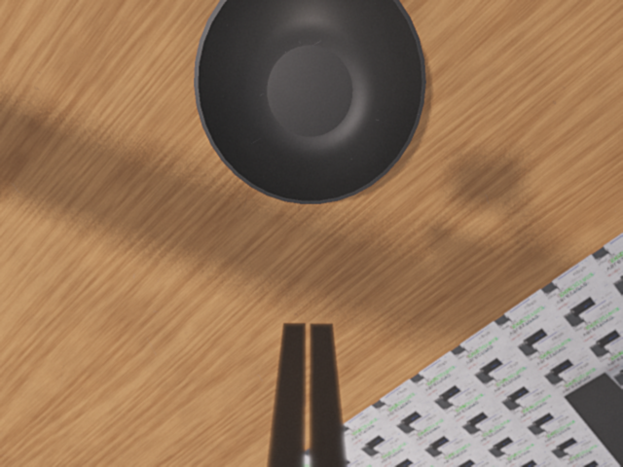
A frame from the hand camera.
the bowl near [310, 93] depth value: 30.8 centimeters
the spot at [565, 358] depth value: 126.7 centimeters
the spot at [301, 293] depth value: 38.3 centimeters
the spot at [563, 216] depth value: 35.4 centimeters
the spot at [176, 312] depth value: 39.1 centimeters
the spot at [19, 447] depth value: 46.2 centimeters
